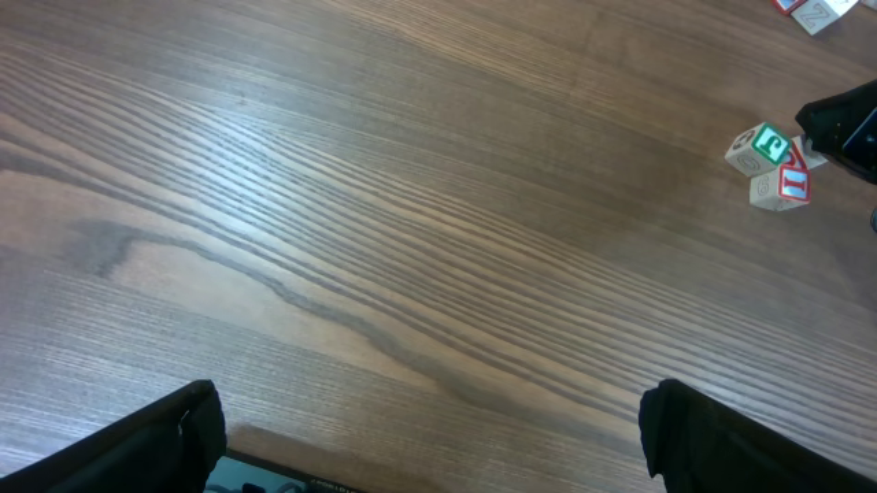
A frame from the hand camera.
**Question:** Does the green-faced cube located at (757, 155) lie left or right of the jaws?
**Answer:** right

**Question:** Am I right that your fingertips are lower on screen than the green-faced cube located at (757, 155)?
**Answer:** yes

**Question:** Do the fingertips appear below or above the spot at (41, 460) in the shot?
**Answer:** above

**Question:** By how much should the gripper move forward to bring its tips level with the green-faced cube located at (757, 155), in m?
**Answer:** 0.297

